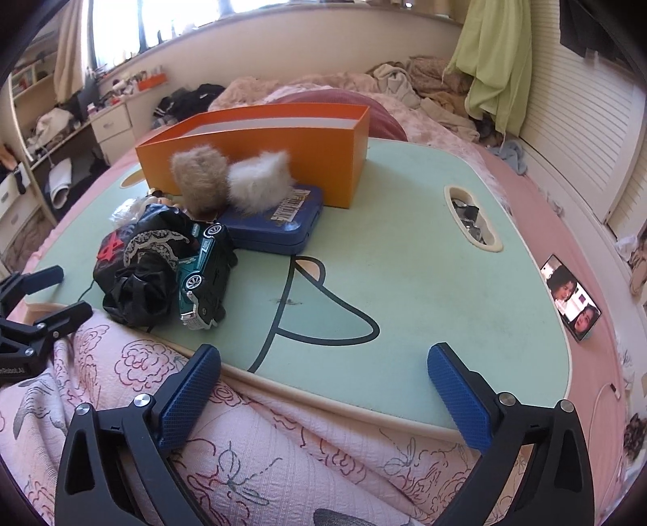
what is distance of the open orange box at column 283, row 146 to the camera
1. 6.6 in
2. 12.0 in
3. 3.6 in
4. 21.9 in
1.
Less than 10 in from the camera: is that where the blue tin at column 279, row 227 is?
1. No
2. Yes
2.
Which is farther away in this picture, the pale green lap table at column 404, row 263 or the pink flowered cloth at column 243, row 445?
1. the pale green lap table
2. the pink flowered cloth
1.
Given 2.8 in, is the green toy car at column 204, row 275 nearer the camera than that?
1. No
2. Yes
1.
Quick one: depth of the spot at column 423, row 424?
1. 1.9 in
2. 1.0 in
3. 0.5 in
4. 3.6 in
4.
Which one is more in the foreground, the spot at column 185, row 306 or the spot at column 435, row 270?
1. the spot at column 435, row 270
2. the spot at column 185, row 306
2.
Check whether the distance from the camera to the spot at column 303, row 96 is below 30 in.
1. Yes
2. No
1.
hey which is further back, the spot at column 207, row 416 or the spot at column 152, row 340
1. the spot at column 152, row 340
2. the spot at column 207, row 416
1.
